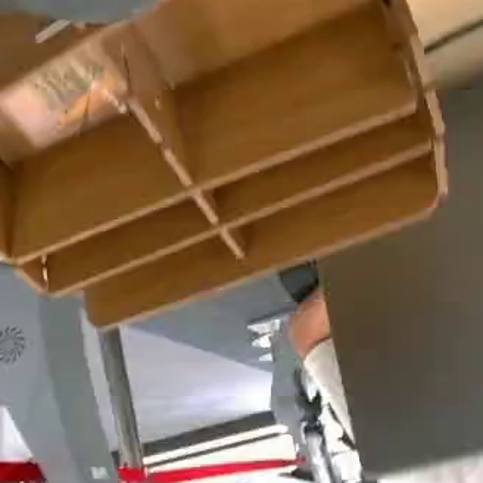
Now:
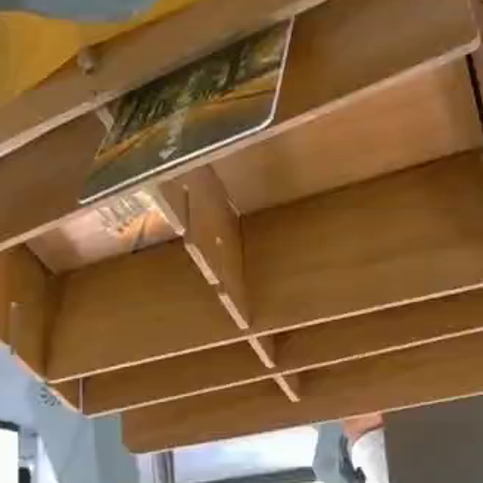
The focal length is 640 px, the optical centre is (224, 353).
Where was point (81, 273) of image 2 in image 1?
[33, 160]
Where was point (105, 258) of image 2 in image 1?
[54, 144]
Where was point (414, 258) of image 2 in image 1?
[328, 102]
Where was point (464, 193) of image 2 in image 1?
[366, 42]
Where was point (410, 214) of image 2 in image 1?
[322, 65]
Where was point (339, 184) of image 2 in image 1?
[258, 48]
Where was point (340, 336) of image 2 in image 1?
[273, 186]
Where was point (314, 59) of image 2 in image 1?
out of view
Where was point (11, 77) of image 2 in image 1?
out of view
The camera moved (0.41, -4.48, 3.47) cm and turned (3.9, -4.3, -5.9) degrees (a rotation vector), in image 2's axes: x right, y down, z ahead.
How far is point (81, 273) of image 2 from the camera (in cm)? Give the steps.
Same point in image 1: (33, 160)
Lens distortion: small
With the camera's turn undone = (33, 160) rotated by (-3.9, 4.3, 5.9) degrees = (105, 194)
Shift in y = 194 − 273 = -79 px
Pixels from centre = 194 − 353 = -159 px
Depth = (focal length × move down − pixels from centre × move ahead) / shift = (640 × (-4.48) − (-159) × 3.47) / (-79) = (-2867.2 − (-551.73)) / (-79) = -2315.47 / (-79) = 29.3 cm
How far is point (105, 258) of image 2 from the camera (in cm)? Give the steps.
Same point in image 1: (54, 144)
Lens distortion: small
With the camera's turn undone = (54, 144) rotated by (-3.9, 4.3, 5.9) degrees = (127, 181)
Shift in y = 181 − 258 = -77 px
Pixels from centre = 181 − 353 = -172 px
Depth = (focal length × move down − pixels from centre × move ahead) / shift = (640 × (-4.48) − (-172) × 3.47) / (-77) = (-2867.2 − (-596.84)) / (-77) = -2270.36 / (-77) = 29.5 cm
